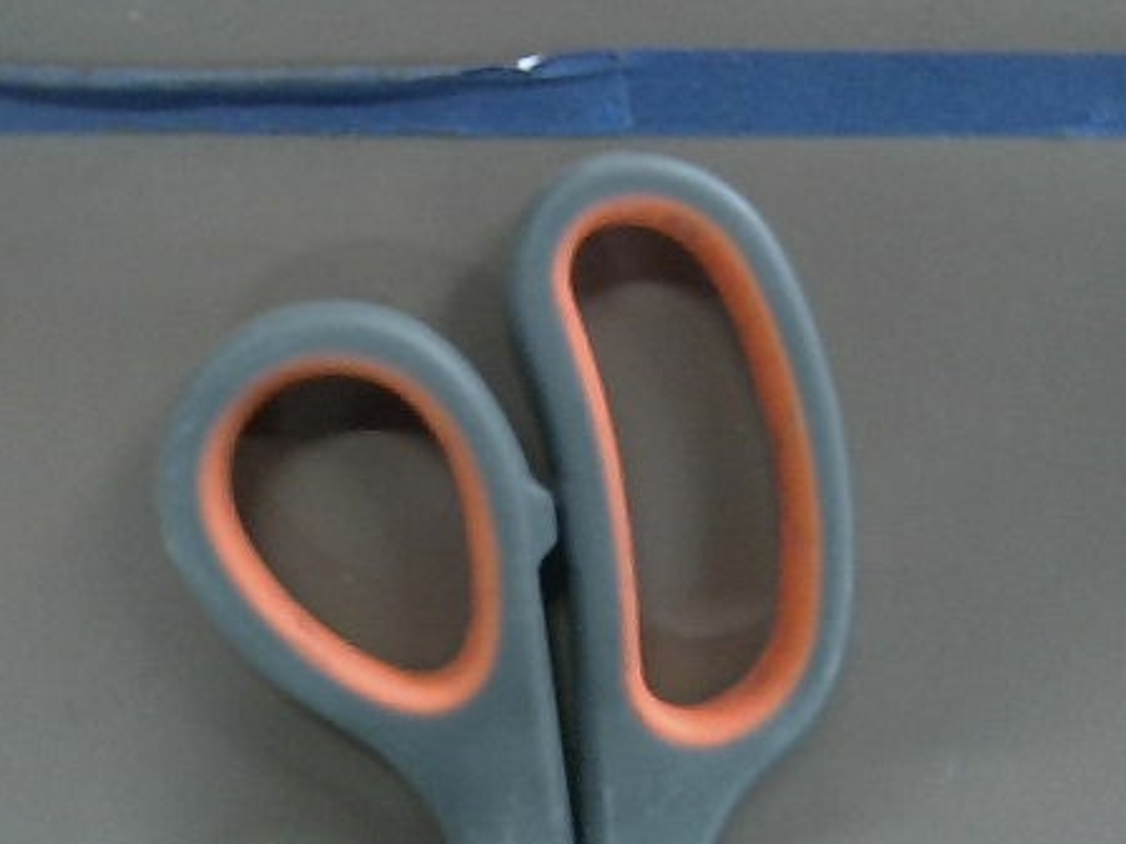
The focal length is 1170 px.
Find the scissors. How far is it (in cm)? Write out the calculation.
Pixel: (578, 809)
Opposite edges: (388, 762), (843, 463)
Size in the image = √((843 − 388)² + (762 − 463)²) = 544 px
Physical size ≈ 6.6 cm
Distance = focal length × physical size ÷ size in the image = 1170 × 6.6 ÷ 544 = 14.2 cm
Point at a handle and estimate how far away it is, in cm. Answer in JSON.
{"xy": [668, 764], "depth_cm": 13.8}
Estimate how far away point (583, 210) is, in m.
0.137
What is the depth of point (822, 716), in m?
0.151
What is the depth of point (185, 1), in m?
0.132
